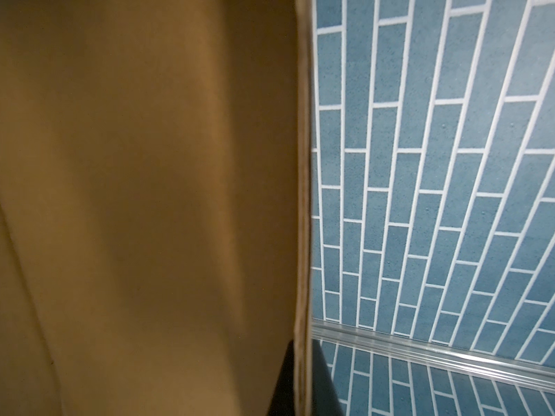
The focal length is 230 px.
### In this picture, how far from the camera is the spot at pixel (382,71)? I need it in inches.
It's 12.7 in away.

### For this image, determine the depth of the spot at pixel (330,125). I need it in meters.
0.382 m or so.

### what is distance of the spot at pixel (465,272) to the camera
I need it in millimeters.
Depth: 398 mm.

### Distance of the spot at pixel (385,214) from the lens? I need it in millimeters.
Maybe 409 mm.

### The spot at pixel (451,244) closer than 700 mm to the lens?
Yes.

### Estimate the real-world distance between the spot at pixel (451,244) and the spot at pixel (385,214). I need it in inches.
My estimate is 4.9 in.

